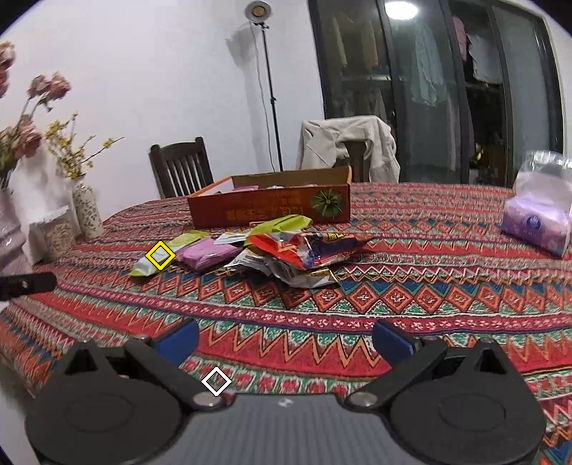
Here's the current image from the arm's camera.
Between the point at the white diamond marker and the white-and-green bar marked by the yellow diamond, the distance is 259 millimeters.
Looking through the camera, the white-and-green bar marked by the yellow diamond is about 380 millimeters away.
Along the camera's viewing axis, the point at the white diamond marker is 188 millimeters out.
